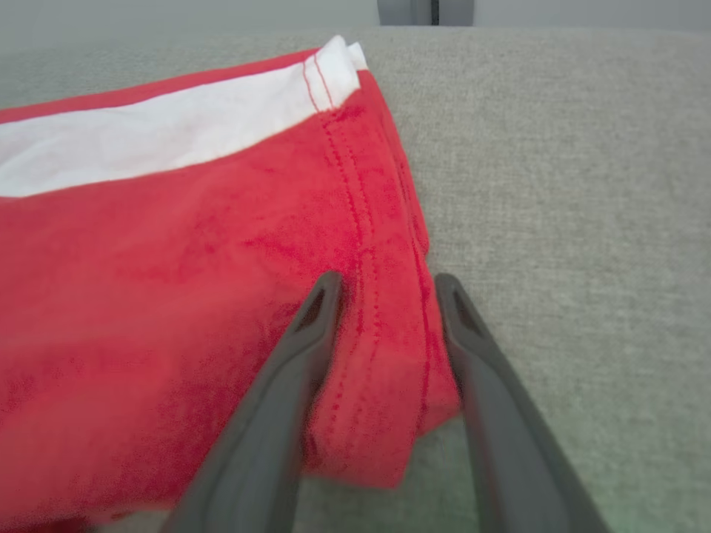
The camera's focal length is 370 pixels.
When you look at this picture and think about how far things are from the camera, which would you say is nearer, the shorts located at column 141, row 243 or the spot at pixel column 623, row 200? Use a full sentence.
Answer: Of the two, the shorts located at column 141, row 243 and the spot at pixel column 623, row 200, the one nearest the camera is the spot at pixel column 623, row 200.
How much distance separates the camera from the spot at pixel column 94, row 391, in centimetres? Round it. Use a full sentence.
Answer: Measured from the camera, the spot at pixel column 94, row 391 is 10 centimetres away.
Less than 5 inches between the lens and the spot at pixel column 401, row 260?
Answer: Yes.
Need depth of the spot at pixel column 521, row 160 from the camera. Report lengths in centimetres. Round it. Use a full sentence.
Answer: The z-distance from the camera to the spot at pixel column 521, row 160 is 11 centimetres.
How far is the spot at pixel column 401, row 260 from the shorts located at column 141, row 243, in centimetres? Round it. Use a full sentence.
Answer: The actual distance between the spot at pixel column 401, row 260 and the shorts located at column 141, row 243 is close to 8 centimetres.
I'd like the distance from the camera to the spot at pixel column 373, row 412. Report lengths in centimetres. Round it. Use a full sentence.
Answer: From the lens, the spot at pixel column 373, row 412 is about 8 centimetres away.
